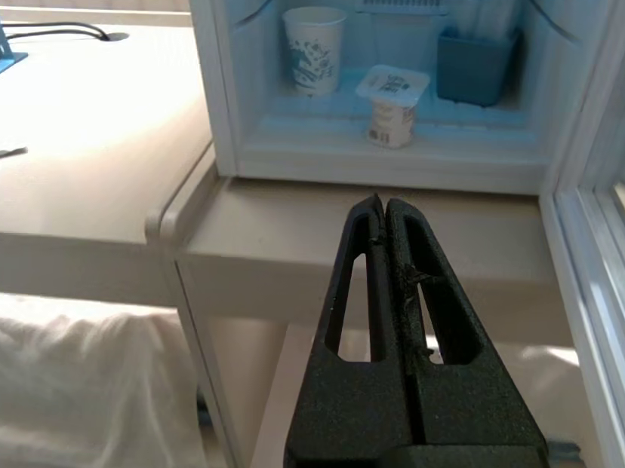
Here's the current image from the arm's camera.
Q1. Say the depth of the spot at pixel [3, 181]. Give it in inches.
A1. 22.7

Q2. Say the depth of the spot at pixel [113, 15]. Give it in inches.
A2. 41.2

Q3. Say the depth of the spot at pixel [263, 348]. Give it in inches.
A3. 32.5

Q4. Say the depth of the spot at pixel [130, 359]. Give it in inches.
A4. 31.0

